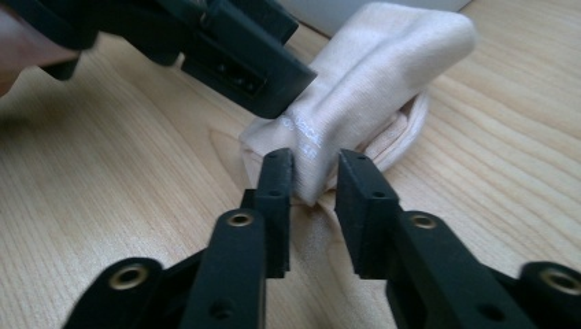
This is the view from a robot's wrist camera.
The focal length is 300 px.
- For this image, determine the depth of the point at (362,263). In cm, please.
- Its depth is about 7.3 centimeters.
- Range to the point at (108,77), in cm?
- I'd say 16.4 centimeters.
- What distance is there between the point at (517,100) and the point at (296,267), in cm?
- It's about 13.3 centimeters.
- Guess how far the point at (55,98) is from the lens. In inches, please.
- Estimated at 6.2 inches.
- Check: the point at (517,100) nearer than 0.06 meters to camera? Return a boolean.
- False
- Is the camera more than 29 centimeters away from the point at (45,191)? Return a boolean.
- False
